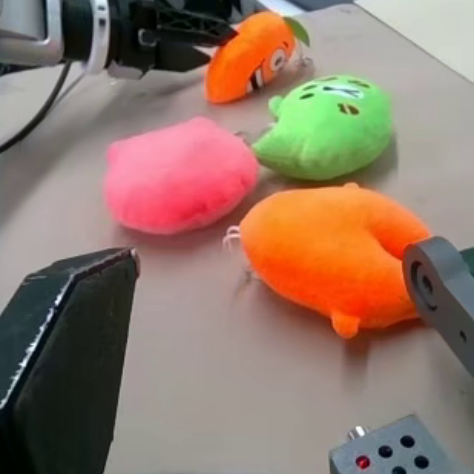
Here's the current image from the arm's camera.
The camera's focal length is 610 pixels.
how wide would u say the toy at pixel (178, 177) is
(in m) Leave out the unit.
0.095

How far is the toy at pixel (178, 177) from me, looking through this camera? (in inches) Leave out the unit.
14.2

